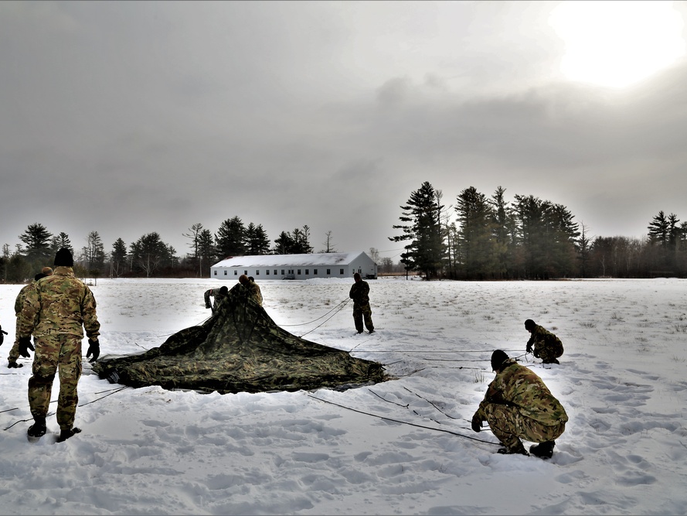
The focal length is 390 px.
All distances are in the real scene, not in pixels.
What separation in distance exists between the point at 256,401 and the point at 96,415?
2.12m

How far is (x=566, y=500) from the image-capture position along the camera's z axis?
3.51 metres

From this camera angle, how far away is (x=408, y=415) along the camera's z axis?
5.62 m

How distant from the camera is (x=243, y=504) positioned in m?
3.32

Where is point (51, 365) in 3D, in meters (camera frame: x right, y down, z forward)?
(-3.22, 1.19, 4.25)

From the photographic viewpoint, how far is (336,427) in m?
5.05

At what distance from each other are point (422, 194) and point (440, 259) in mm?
10363

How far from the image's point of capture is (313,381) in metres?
6.82

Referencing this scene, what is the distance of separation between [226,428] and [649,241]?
7723 cm

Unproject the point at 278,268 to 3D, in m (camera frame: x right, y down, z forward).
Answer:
(-9.69, 1.53, 58.30)

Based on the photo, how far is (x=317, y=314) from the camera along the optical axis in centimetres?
1759

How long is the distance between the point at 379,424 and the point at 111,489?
10.2ft

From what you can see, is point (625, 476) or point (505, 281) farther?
point (505, 281)

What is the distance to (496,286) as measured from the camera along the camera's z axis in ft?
114

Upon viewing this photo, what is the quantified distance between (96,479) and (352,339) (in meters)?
8.38

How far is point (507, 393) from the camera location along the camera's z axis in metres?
4.33

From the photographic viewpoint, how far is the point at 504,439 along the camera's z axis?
14.4 feet

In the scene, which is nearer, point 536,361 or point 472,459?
point 472,459

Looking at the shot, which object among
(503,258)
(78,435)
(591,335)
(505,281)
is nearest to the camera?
(78,435)

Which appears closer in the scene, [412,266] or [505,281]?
[505,281]

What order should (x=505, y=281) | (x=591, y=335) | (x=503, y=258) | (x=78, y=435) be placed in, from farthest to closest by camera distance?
(x=503, y=258) > (x=505, y=281) > (x=591, y=335) > (x=78, y=435)

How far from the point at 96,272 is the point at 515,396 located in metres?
45.5

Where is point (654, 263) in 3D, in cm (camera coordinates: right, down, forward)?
(4148, 76, 5406)
